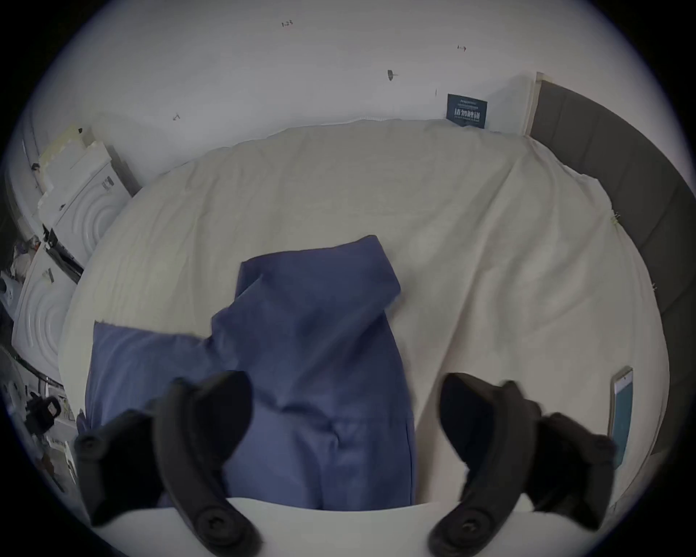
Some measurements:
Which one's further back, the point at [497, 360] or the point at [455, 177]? The point at [455, 177]
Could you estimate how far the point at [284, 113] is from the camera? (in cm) 62.1 cm
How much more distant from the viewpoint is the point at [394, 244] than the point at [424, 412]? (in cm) 9.5 cm
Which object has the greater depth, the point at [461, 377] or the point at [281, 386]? The point at [281, 386]
